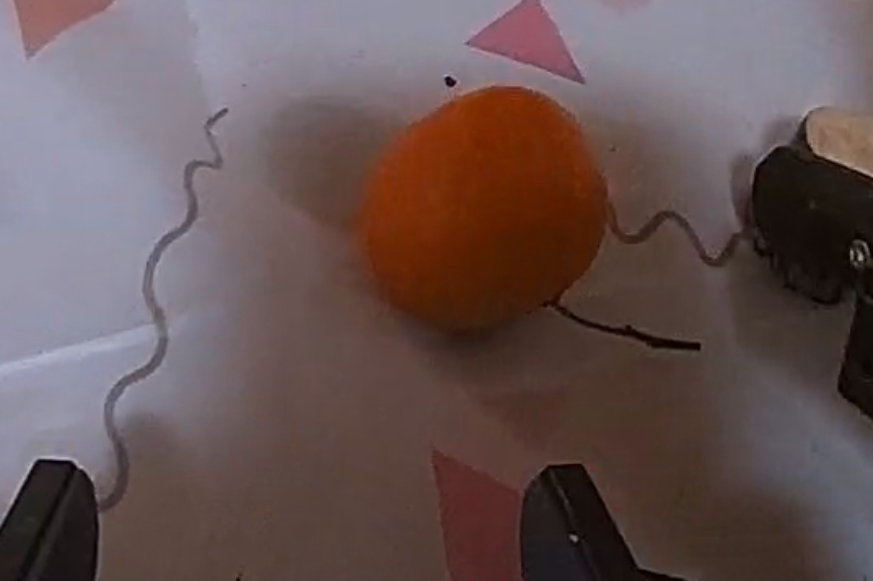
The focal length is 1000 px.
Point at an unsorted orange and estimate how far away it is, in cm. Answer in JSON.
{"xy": [479, 218], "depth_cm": 14.8}
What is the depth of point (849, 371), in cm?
10.8
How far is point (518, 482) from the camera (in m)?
0.149
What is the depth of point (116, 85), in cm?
19.6
